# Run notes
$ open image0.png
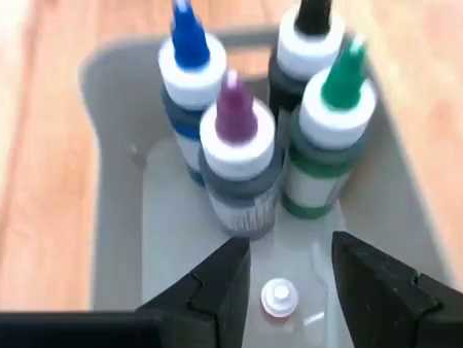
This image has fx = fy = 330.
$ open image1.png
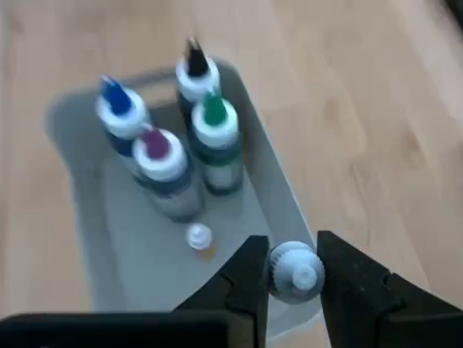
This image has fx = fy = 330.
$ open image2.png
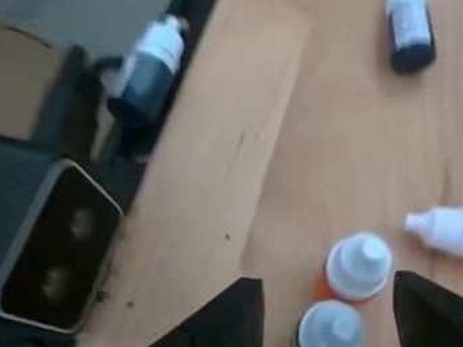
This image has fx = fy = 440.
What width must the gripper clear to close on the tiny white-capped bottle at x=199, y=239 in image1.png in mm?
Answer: Roughly 20 mm
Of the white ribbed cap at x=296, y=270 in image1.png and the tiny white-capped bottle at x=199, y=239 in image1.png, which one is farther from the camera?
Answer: The tiny white-capped bottle
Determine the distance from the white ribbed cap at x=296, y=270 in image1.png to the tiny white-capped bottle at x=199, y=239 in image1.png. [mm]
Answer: Roughly 177 mm
